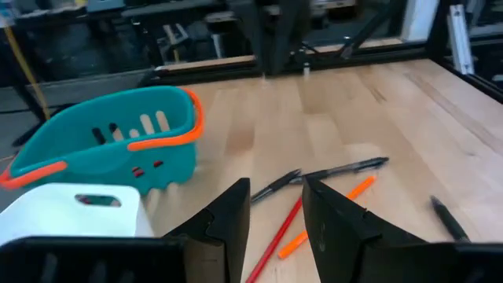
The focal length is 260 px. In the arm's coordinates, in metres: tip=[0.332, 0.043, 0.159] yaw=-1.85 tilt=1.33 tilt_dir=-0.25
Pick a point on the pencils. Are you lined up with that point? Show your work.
Pencils: pixel (280, 231)
Going straight down, the gripper lands: below the image
Gap right in the image ≈ -0.001 m
Gap up in the image ≈ 0.101 m
Image right, in the arm's axes = (cos(yaw), sin(yaw)) = (cos(-1.85), sin(-1.85)) = (-0.276, -0.961)
Image up, in the arm's axes = (-sin(yaw), cos(yaw)) = (0.961, -0.276)
Move = gap right * image right + gap up * image up = -0.001 * (-0.276, -0.961) + 0.101 * (0.961, -0.276) = (0.097, -0.027) m
Goal = tip + move = (0.332, 0.043) + (0.097, -0.027) = (0.429, 0.016) m
Distance to move = sqrt(0.097^2 + (-0.027)^2) = 0.101 m
Lined up (within 0.02 m)? 0.101 >= 0.02, so no
